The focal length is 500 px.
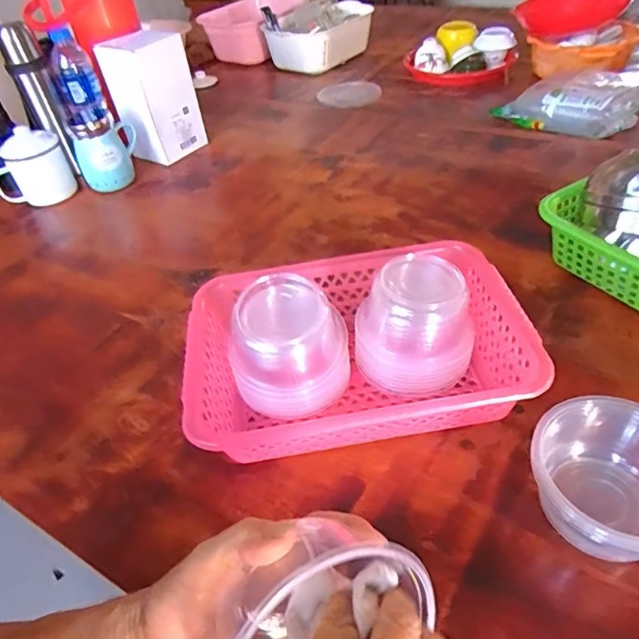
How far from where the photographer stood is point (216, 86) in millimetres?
1357

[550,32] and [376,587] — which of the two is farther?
[550,32]

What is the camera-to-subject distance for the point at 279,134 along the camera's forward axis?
0.989 metres

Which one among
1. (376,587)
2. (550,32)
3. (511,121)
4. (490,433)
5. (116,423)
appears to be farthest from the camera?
(550,32)

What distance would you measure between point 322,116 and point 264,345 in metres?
0.792

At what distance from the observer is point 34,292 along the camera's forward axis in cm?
69.4

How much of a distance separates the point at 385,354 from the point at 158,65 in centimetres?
69.5

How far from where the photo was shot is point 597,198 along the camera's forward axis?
1.826ft

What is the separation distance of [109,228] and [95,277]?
0.153 metres

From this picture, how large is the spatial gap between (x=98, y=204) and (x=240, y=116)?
1.356ft

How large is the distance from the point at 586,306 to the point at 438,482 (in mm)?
285

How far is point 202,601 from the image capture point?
25.9cm

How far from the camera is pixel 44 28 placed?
930 mm

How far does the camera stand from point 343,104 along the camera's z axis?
3.813ft

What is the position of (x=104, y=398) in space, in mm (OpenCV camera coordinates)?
(-230, 85, 539)

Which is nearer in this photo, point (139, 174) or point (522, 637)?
point (522, 637)

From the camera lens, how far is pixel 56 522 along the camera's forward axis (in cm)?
44.3

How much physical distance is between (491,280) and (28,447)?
1.620ft

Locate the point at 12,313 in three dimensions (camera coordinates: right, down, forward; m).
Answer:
(-0.408, -0.007, 0.670)

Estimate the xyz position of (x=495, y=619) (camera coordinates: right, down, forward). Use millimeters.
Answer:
(122, 208, 349)

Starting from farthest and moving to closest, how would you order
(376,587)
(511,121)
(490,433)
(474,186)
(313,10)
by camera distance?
(313,10)
(511,121)
(474,186)
(490,433)
(376,587)

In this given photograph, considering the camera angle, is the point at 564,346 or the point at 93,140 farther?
the point at 93,140

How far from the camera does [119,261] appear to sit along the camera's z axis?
0.750m
